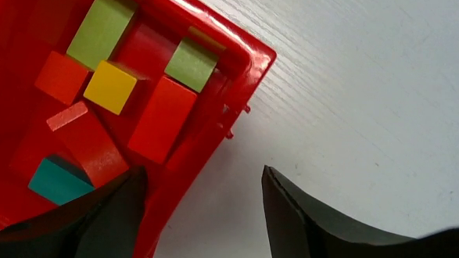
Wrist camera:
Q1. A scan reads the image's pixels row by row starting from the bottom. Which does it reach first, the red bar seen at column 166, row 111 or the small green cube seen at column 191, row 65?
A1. the red bar

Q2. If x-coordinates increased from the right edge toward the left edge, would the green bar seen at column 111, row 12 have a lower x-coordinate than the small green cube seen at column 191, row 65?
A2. no

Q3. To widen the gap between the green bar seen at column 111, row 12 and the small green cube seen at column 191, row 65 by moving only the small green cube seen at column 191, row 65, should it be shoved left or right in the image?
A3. right

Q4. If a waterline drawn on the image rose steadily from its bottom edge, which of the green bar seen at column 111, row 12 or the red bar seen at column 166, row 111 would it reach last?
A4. the green bar

